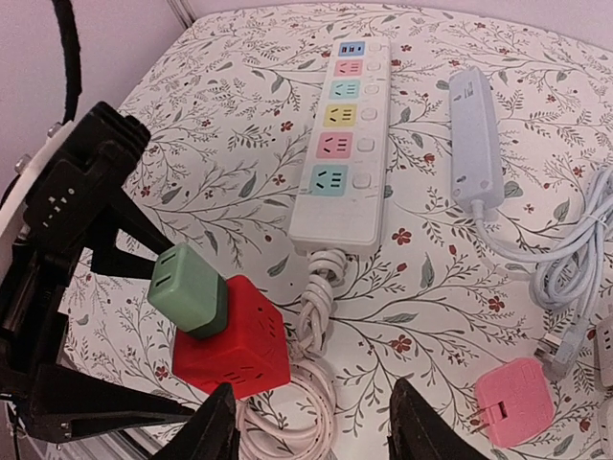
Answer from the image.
closer to camera: the spot at x=443, y=285 or the spot at x=133, y=245? Answer in JSON.
Answer:
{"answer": "spot at x=443, y=285"}
closer to camera: the spot at x=174, y=100 or the spot at x=396, y=200? Answer in JSON.
Answer:
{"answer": "spot at x=396, y=200"}
closer to camera: the spot at x=479, y=331 or the spot at x=504, y=112? Answer in JSON.
Answer:
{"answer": "spot at x=479, y=331"}
How far away from the viewer does the spot at x=562, y=145 sit in cm? Answer in JSON.
Answer:
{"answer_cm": 28.2}
Using depth, how far is the spot at x=562, y=145 from the spot at x=396, y=200 in cm? Answer in JSON.
Answer:
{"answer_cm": 21.4}
